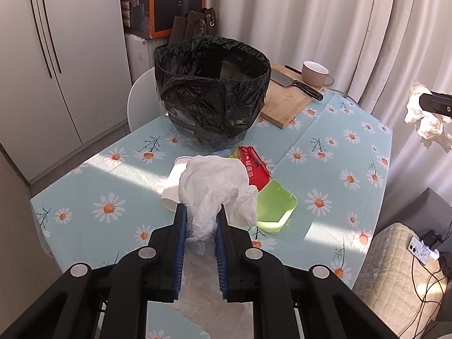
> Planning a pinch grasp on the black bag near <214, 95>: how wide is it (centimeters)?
Probably around 21.5 centimeters.
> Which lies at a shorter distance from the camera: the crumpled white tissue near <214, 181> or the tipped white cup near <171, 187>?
Should be the crumpled white tissue.
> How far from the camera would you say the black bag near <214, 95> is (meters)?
Depth: 0.361 meters.
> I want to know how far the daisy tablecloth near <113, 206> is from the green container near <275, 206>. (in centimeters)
They're about 30.6 centimeters apart.
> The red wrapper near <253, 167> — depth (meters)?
It's 0.429 meters away.
